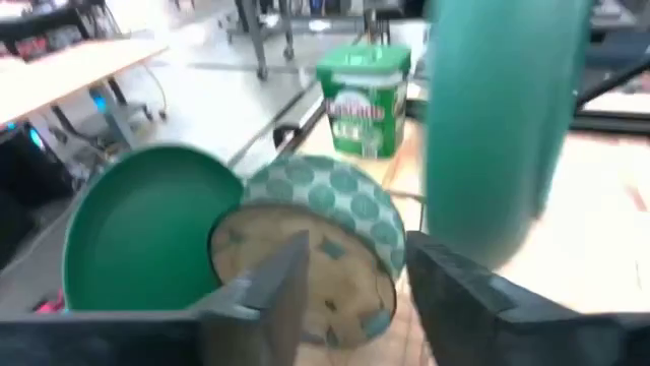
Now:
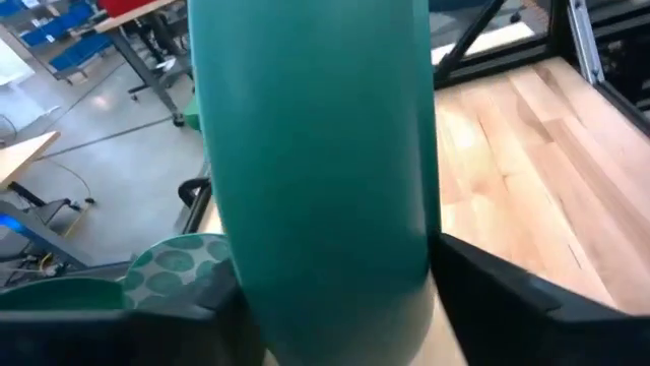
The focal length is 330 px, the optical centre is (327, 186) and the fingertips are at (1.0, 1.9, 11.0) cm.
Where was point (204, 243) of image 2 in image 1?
[332, 169]
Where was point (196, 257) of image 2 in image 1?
[317, 177]
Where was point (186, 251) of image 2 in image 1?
[314, 170]
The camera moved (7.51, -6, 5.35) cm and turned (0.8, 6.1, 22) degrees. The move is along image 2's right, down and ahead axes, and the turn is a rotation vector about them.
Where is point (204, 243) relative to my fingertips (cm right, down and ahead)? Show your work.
Same point in image 1: (332, 169)
Lens distortion: small
With the camera's turn undone = (332, 169) rotated by (-0.8, -6.1, -22) degrees = (292, 179)
Shift in x = 292 - 204 = 88 px
Pixels from centre = 292 - 327 = -35 px
Depth = (focal length * move right - pixels from centre * move ahead) / shift = (330 * 7.51 - (-35) * 5.35) / 88 = (2478.3 - (-187.25)) / 88 = 2665.55 / 88 = 30.3 cm
Right of the camera = (x - centre x) * depth / focal length = (204 - 327) * 30.3 / 330 = -11.3 cm
Down from the camera = (y - centre y) * depth / focal length = (243 - 186) * 30.3 / 330 = 5.2 cm
Offset = (right, down, depth) - fingertips = (-11.3, 5.2, 30.3) - (1.0, 1.9, 11.0) = (-12.3, 3.3, 19.3) cm
Between the fingers? no
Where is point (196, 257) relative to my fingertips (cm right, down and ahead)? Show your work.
Same point in image 1: (317, 177)
Lens distortion: small
With the camera's turn undone = (317, 177) rotated by (-0.8, -6.1, -22) degrees = (281, 193)
Shift in x = 281 - 196 = 85 px
Pixels from centre = 281 - 327 = -46 px
Depth = (focal length * move right - pixels from centre * move ahead) / shift = (330 * 7.51 - (-46) * 5.35) / 85 = (2478.3 - (-246.1)) / 85 = 2724.4 / 85 = 32.1 cm
Right of the camera: about -12.9 cm
Down from the camera: about 7.0 cm
Offset = (right, down, depth) - fingertips = (-12.9, 7.0, 32.1) - (1.0, 1.9, 11.0) = (-13.9, 5.1, 21.1) cm
Between the fingers? no
